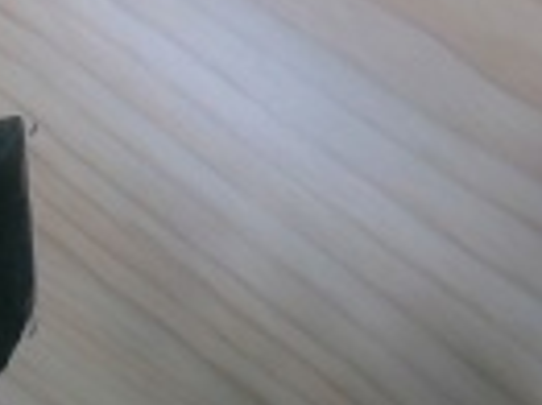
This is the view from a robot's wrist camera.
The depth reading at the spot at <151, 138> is 15.3 cm.
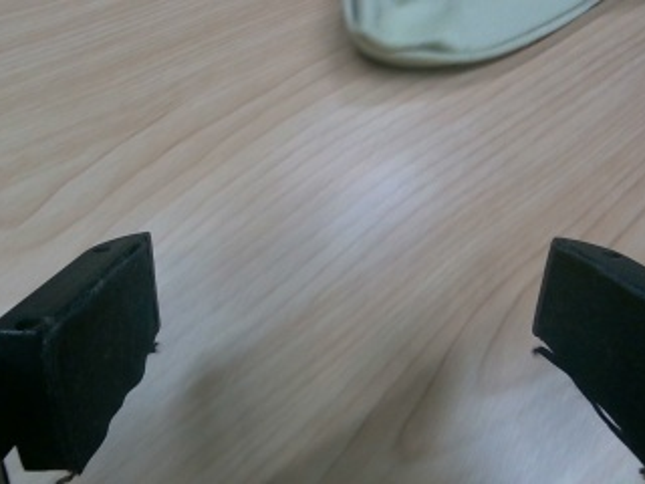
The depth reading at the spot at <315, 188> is 14.4 cm.
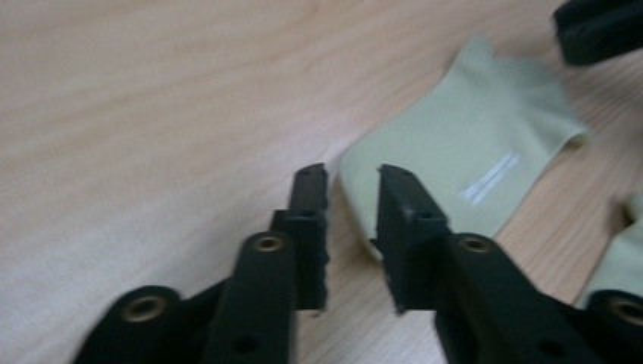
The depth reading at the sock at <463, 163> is 18.3 cm.
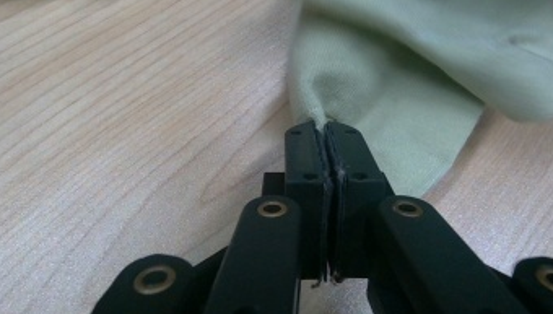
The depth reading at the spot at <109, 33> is 13.6 cm.
